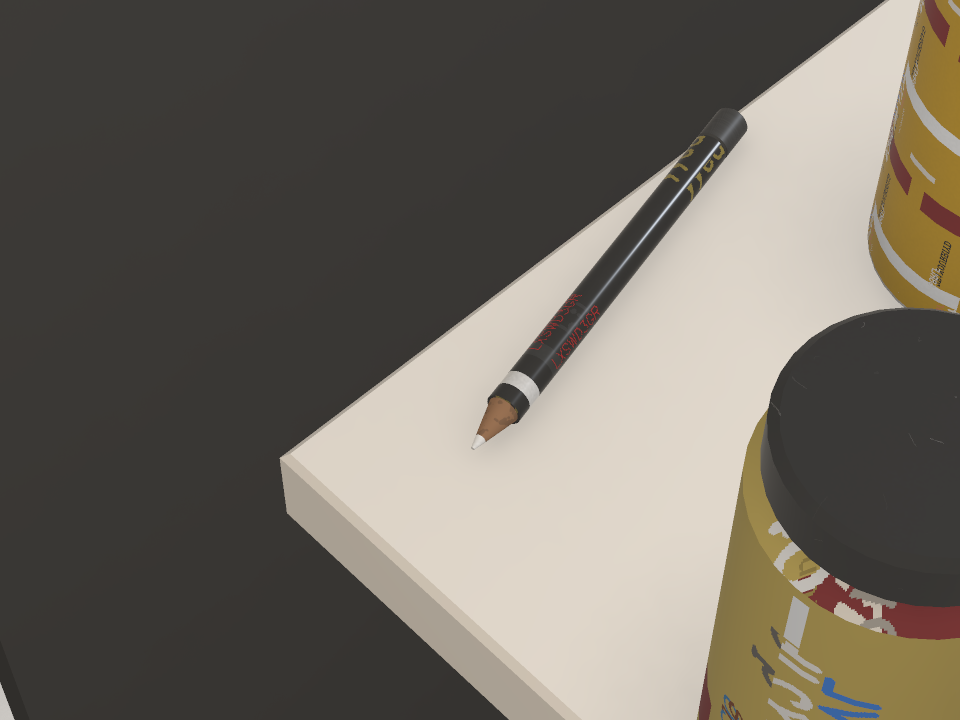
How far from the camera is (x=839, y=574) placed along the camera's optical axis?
1.197 ft

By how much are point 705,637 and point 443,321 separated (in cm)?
53.7

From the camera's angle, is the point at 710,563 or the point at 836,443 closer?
the point at 836,443

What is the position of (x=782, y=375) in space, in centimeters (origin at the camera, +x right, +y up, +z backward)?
(5.5, -0.3, -37.8)

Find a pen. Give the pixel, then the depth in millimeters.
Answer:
(610, 275), 550 millimeters

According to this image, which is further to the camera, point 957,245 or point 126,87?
point 126,87

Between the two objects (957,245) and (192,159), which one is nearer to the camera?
(957,245)

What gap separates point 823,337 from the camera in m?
0.382

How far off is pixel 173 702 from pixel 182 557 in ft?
0.383

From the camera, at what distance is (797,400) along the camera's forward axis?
1.224ft

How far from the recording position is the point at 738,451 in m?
0.528

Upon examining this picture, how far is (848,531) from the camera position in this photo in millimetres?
357

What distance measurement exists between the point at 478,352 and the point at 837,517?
0.658 ft

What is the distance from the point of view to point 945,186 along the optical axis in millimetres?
509

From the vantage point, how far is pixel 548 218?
1.037 meters

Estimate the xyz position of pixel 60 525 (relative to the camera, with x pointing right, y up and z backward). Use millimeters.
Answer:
(-177, -70, -884)

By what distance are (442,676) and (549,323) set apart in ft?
2.588

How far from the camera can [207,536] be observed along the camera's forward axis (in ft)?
3.219
